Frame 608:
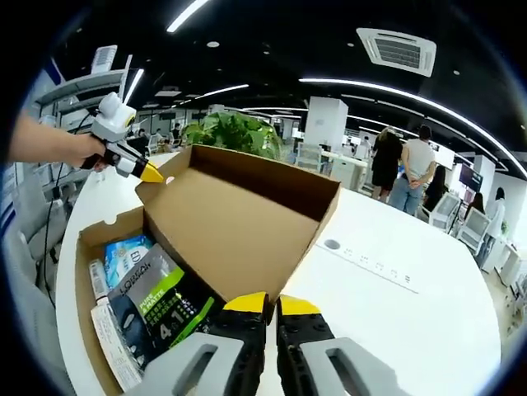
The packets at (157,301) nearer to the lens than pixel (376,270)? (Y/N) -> Y
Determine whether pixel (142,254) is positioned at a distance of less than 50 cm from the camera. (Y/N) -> Y
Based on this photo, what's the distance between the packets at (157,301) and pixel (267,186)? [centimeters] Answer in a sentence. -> That's roughly 20.4 cm.
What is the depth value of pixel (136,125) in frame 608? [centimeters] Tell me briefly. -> Roughly 405.1 cm from the viewpoint.
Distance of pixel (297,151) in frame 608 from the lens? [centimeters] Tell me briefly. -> Roughly 321.9 cm.
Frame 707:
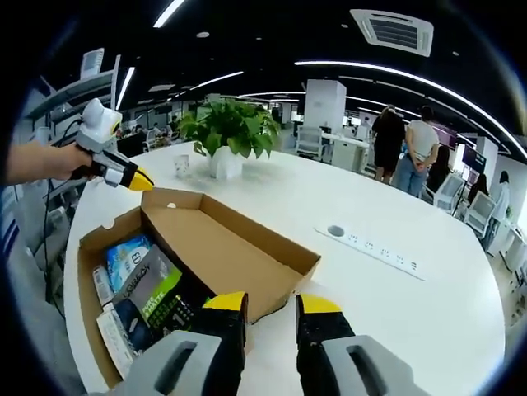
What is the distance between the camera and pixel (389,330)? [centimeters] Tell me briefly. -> Estimated at 17.2 cm.
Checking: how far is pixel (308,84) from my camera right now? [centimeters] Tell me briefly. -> Roughly 434.3 cm.
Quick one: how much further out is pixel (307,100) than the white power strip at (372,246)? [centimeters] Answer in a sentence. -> The gap is 425.3 cm.
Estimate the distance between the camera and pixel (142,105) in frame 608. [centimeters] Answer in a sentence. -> It's about 409.2 cm away.
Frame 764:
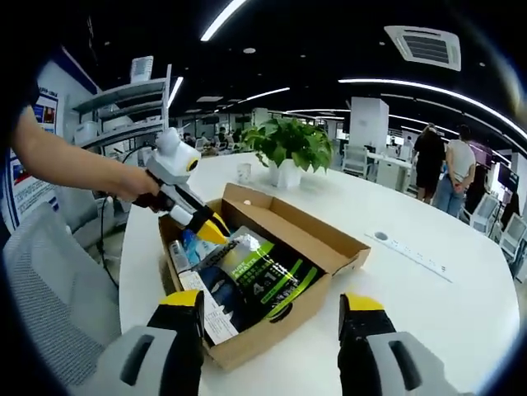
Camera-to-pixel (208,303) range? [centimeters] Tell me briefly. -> About 16.8 cm from the camera.
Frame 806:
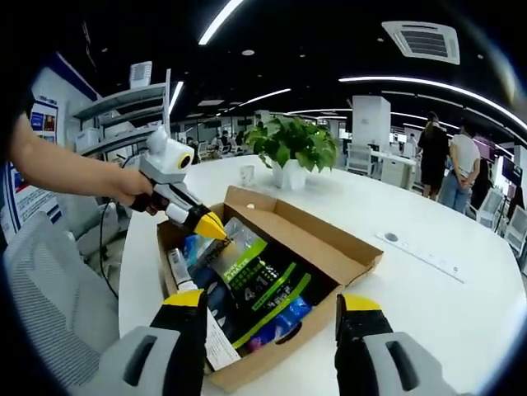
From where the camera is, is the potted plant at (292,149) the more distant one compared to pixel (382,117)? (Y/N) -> N
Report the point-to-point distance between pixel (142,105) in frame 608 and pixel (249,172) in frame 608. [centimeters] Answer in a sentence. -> My estimate is 710.3 cm.
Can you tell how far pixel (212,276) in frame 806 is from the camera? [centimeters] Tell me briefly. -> Depth: 22.7 cm.
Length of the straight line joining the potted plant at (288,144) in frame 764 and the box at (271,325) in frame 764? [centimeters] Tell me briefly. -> Estimated: 59.8 cm.
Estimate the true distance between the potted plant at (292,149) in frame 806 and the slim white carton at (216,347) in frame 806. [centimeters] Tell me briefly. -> 60.6 cm
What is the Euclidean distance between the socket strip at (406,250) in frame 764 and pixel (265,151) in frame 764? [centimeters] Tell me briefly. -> Looks like 59.3 cm.
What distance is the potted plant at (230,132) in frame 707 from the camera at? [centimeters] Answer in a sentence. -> The depth is 51.3 cm.
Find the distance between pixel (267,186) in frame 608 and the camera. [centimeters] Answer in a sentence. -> It's roughly 24.2 cm from the lens.
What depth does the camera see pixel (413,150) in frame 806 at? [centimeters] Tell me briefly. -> About 354.4 cm.
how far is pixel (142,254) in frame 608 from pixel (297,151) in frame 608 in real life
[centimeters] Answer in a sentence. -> The distance is about 332.6 cm.
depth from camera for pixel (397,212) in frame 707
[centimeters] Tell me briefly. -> About 49.9 cm.
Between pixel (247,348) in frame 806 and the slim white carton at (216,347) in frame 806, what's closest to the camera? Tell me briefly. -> the slim white carton at (216,347) in frame 806
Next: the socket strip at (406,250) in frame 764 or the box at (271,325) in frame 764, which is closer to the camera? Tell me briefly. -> Closer: the box
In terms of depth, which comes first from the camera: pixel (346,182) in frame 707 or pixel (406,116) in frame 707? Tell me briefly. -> pixel (346,182) in frame 707
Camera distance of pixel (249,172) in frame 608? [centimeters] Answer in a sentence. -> It's about 25.9 cm away.
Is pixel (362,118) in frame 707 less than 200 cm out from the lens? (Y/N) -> N
